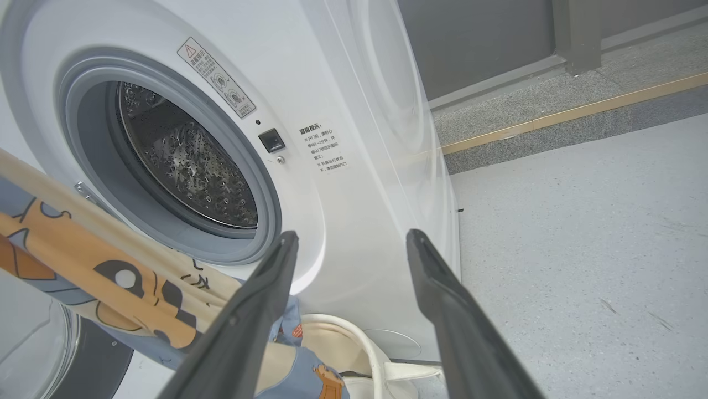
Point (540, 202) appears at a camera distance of 28in.
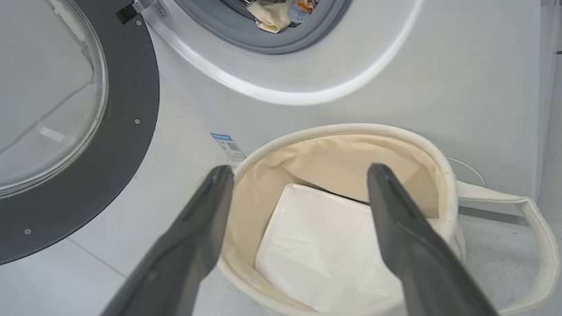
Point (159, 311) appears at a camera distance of 3in.
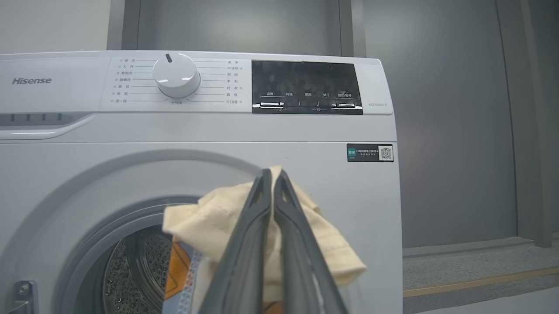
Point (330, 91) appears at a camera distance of 12in.
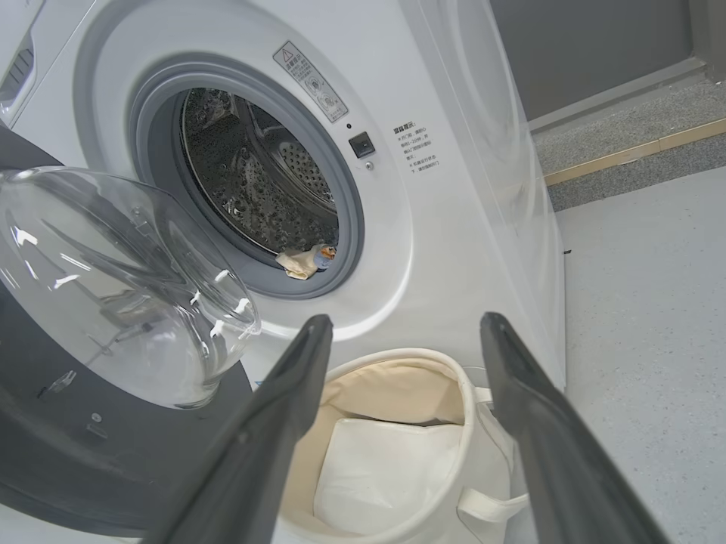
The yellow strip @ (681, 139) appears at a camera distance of 31in.
